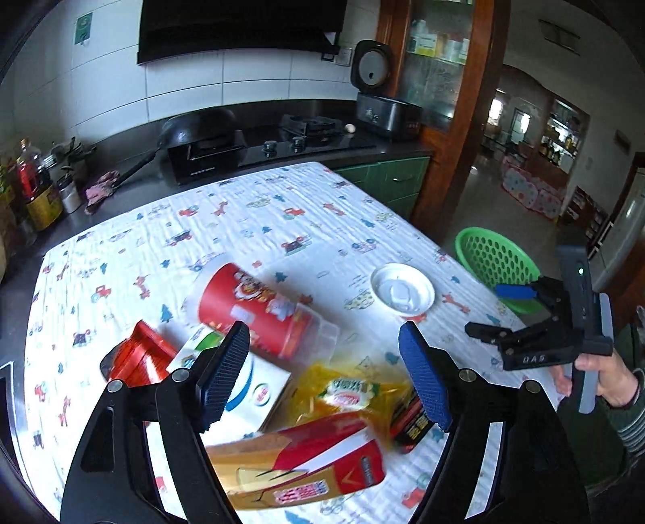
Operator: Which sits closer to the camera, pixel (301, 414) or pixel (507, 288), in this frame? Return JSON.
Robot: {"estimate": "pixel (301, 414)"}
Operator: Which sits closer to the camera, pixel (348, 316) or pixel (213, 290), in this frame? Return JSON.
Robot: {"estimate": "pixel (213, 290)"}
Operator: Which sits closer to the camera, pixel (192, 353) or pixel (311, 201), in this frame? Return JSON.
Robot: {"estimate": "pixel (192, 353)"}
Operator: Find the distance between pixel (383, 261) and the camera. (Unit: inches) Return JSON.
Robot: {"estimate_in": 15.5}
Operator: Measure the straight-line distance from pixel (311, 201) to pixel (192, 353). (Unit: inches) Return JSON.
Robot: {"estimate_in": 15.0}
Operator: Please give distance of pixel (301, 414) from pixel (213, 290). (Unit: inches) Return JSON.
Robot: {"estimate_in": 5.6}
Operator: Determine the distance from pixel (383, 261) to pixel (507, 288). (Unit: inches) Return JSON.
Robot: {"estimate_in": 7.9}
